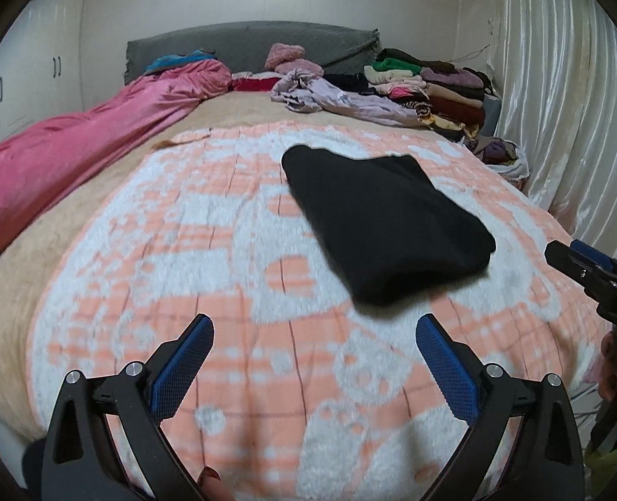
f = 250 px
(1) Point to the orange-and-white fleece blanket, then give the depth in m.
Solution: (x=232, y=275), 0.227 m
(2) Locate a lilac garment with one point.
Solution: (x=338, y=98)
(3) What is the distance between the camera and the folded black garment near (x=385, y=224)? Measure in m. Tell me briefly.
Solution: Approximately 0.212 m.
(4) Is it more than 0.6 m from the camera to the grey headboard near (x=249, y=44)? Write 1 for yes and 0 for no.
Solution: 1
